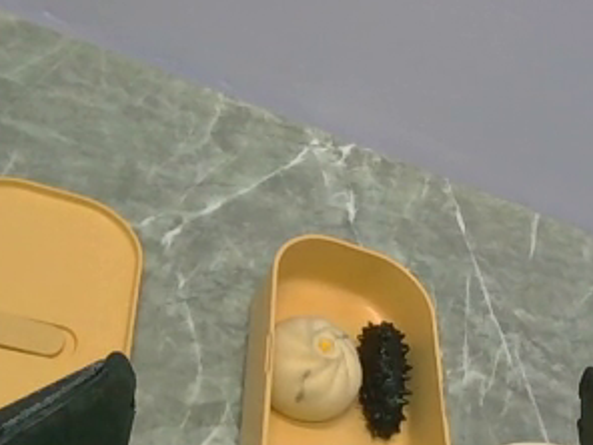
<question>What is the distance between the camera and the spot at pixel column 17, row 9?</question>
<answer>55 cm</answer>
<question>I want to know how far the spot at pixel column 273, row 139 is from the camera.</question>
<answer>58 cm</answer>
<question>Estimate how far from the lens the spot at pixel column 73, row 25 is.</question>
<answer>56 cm</answer>
<question>Is the spot at pixel column 557, row 171 set back farther from the camera than the spot at pixel column 133, row 205? (yes/no)</question>
<answer>yes</answer>
<question>depth of the spot at pixel column 573, row 287</question>
<answer>61 cm</answer>
<question>What is the direct line distance between the spot at pixel column 557, row 171 and the spot at pixel column 573, row 287?</question>
<answer>10 cm</answer>
